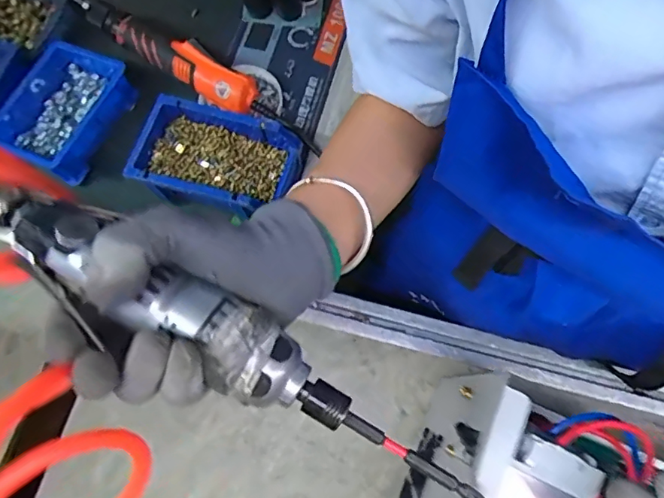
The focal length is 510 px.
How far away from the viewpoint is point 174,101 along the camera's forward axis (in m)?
0.552

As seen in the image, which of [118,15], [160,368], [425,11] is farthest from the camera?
[118,15]

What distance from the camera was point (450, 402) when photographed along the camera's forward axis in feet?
1.744

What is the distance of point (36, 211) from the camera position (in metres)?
0.260

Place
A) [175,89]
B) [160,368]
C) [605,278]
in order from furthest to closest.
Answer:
1. [175,89]
2. [605,278]
3. [160,368]

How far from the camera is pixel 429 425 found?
52.3cm

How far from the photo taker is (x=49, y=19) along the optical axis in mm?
649

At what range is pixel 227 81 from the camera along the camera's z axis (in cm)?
58.4

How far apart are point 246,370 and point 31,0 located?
2.124 ft

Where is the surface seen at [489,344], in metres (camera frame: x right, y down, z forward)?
(0.176, 0.106, 0.566)

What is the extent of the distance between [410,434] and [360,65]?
375 mm

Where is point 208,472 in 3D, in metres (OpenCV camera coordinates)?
(-0.125, 0.230, 0.555)

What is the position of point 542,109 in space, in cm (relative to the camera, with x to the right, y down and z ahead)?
(10.7, -7.0, 24.6)

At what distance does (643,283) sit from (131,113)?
0.580m

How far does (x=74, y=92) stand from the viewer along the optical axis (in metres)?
0.632

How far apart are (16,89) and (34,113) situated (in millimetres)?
30

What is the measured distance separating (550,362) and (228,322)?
429 millimetres

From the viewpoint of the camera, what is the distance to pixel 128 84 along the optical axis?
61.1cm

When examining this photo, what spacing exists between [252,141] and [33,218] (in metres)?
0.337

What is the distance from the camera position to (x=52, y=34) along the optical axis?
63.7 centimetres

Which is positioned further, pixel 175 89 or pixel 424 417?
pixel 175 89

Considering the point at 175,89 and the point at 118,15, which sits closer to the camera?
the point at 118,15

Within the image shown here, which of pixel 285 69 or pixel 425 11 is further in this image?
pixel 285 69
